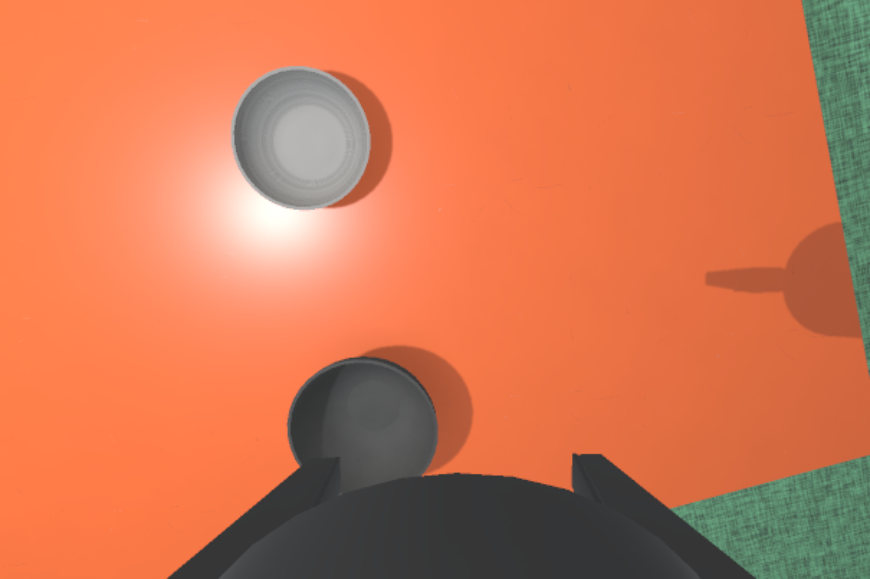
Relative to the end effector, the bowl seen at (299, 138) falls on the left.
Relative to the end effector, the bowl seen at (364, 421) falls on the left.
Relative to the end effector, point (363, 186) falls on the left.
